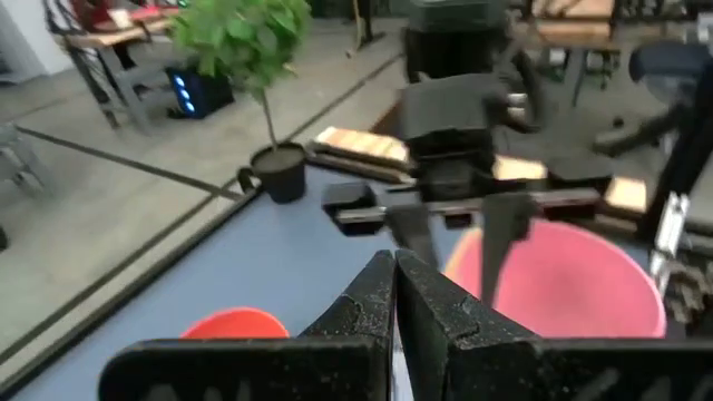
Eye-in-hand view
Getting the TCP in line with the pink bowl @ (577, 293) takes 18.6 centimeters right and 13.1 centimeters down.
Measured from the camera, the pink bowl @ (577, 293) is 32.3 centimeters away.
